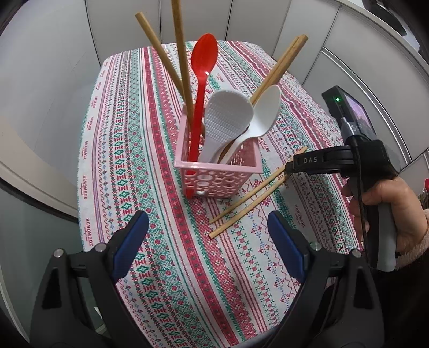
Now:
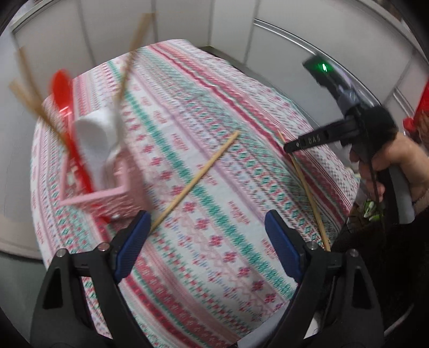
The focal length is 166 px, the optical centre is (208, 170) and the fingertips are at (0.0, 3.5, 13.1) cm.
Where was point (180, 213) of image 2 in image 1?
[256, 204]
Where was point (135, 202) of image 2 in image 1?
[234, 183]
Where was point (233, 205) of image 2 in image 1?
[297, 208]
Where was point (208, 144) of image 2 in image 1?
[285, 152]
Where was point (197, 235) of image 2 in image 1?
[267, 227]
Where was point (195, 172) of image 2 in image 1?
[273, 172]
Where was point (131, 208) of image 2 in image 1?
[224, 189]
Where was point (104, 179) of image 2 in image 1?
[216, 154]
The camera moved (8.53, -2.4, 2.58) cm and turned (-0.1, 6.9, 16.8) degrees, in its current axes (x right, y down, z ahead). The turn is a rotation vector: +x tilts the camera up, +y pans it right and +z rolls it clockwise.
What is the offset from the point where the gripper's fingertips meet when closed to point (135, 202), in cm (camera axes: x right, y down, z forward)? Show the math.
Same point in image 1: (234, 183)
Lens distortion: too large to triangulate
Estimated depth ≈ 14.8 cm
Right of the camera ≈ -7.1 cm
Down from the camera ≈ 3.1 cm
Offset = (right, down, depth) − fingertips = (-7.1, 3.1, 14.8) − (0.0, 3.5, 13.1) = (-7.1, -0.4, 1.7) cm
Between the fingers? no
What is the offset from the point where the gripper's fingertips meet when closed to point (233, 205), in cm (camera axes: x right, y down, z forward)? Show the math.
Same point in image 1: (297, 208)
Lens distortion: too large to triangulate
Estimated depth ≈ 20.6 cm
Right of the camera = (x − centre x) × depth ÷ focal length = (233 − 208) × 20.6 ÷ 166 = 3.1 cm
Down from the camera = (y − centre y) × depth ÷ focal length = (205 − 170) × 20.6 ÷ 166 = 4.3 cm
Offset = (right, down, depth) − fingertips = (3.1, 4.3, 20.6) − (0.0, 3.5, 13.1) = (3.1, 0.8, 7.5) cm
Between the fingers? no
